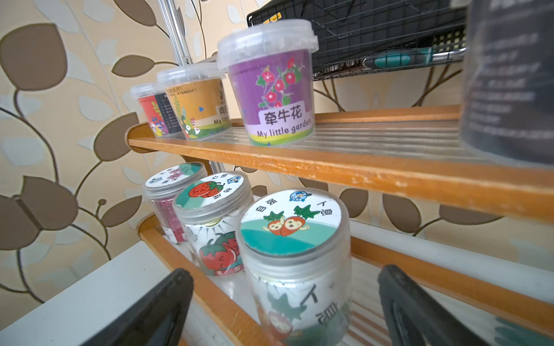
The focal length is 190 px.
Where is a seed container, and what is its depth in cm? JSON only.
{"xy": [295, 257], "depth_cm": 11.3}
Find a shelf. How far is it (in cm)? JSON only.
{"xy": [360, 177], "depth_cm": 7.6}
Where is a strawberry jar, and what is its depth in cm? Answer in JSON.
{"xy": [215, 221], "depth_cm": 19.0}
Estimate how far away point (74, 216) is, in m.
0.501
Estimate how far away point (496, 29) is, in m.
0.062
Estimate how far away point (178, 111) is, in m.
0.198
